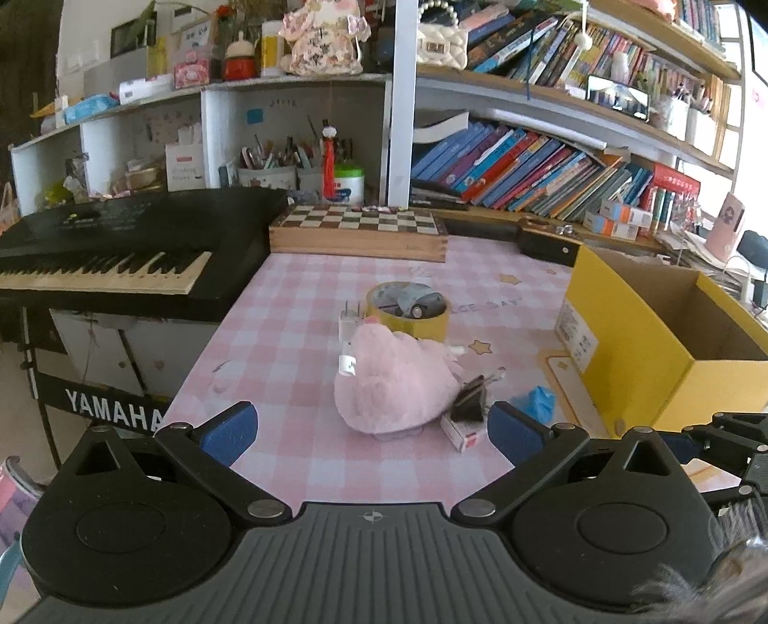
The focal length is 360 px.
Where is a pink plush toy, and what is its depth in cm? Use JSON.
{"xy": [396, 384], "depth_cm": 24.0}
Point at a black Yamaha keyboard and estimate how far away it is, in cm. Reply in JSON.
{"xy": [114, 254], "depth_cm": 52.0}
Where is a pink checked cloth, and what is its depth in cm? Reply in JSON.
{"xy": [297, 306], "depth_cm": 43.2}
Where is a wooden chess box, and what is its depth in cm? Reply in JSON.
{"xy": [358, 235], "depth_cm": 54.6}
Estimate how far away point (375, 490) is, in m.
0.233
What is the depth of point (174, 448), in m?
0.077
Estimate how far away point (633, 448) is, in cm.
7.0
